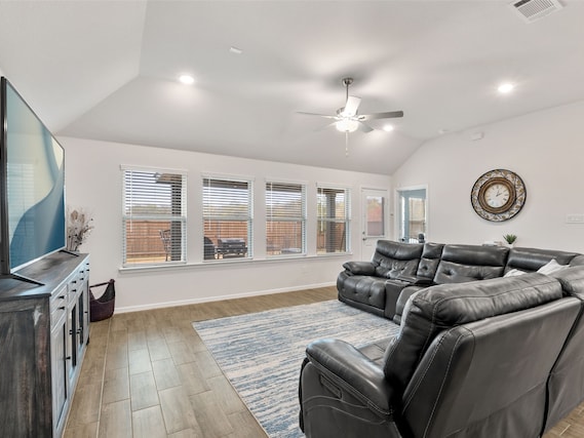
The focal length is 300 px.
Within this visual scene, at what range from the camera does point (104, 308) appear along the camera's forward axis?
3949 mm

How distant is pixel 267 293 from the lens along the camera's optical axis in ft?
17.5

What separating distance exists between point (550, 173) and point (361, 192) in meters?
3.21

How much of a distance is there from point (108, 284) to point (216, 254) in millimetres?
1509

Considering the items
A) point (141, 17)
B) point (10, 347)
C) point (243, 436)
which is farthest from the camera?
point (141, 17)

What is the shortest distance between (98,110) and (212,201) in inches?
74.4

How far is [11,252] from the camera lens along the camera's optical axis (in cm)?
159

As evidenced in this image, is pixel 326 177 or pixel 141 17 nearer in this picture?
pixel 141 17

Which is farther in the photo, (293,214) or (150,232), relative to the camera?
(293,214)

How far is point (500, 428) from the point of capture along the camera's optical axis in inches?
53.8

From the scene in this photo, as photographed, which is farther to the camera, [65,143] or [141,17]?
[65,143]

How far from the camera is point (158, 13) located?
247 cm

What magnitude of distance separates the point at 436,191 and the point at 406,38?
3934 millimetres

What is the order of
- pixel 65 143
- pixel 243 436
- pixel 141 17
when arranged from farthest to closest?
pixel 65 143, pixel 141 17, pixel 243 436

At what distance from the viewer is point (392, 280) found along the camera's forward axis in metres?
4.02

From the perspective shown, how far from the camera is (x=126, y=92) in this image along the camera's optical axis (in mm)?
3724

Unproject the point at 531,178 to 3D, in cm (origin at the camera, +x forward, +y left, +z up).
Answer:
(455, -372, 62)

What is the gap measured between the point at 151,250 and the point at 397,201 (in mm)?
5192

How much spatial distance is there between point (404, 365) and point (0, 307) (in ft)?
5.82

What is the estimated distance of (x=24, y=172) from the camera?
5.87ft

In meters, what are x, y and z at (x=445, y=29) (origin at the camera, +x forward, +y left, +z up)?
(2.57, -1.34, 1.64)

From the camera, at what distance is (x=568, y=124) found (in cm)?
417

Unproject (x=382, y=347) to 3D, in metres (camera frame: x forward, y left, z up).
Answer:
(2.05, -0.62, -0.88)
